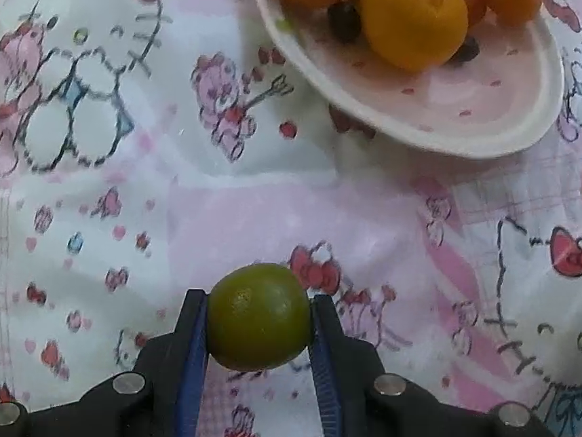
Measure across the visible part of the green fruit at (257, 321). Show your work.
True size ~ 2.9 cm
Opposite edges: (253, 264), (262, 369)
Size in the image = sqrt((262 - 253)**2 + (369 - 264)**2) = 105 px
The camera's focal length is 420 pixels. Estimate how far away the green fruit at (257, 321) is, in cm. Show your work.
Depth = focal length * true size / size in the image = 420 * 2.9 / 105 = 11.6 cm
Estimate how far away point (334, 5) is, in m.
0.211
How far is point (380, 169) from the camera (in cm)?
20.1
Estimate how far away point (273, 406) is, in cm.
15.4
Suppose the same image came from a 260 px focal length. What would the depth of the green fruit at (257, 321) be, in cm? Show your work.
Depth = focal length * true size / size in the image = 260 * 2.9 / 105 = 7.2 cm
